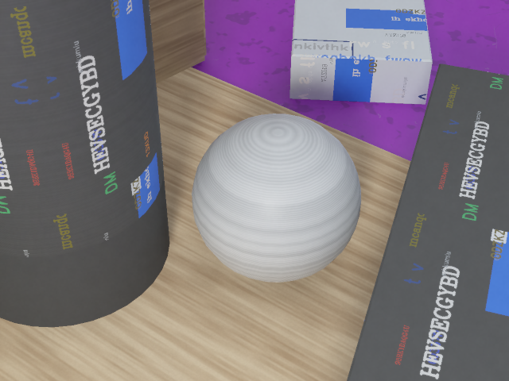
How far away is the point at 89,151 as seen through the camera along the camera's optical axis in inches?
11.72

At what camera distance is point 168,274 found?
36.9 centimetres

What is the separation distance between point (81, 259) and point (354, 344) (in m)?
0.11

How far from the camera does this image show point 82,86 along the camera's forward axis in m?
0.28

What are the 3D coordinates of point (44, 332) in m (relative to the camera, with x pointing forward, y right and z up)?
(0.346, -0.081, -0.055)

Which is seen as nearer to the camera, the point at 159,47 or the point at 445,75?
the point at 445,75

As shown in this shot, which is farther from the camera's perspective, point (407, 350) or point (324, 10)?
point (324, 10)

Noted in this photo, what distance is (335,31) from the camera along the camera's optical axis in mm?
459

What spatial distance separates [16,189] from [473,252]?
0.15 m

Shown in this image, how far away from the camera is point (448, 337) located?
0.28m

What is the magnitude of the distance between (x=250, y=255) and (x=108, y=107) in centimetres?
7.9

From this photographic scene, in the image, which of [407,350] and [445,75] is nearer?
[407,350]

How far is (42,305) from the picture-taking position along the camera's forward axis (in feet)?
1.11

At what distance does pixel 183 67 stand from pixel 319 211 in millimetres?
178

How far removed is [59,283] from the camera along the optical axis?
1.089 ft

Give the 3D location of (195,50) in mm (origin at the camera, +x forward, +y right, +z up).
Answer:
(475, -31, 74)

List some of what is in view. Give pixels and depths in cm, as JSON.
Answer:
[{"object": "ball", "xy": [276, 198], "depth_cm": 32.1}]

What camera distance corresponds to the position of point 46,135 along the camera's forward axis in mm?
286
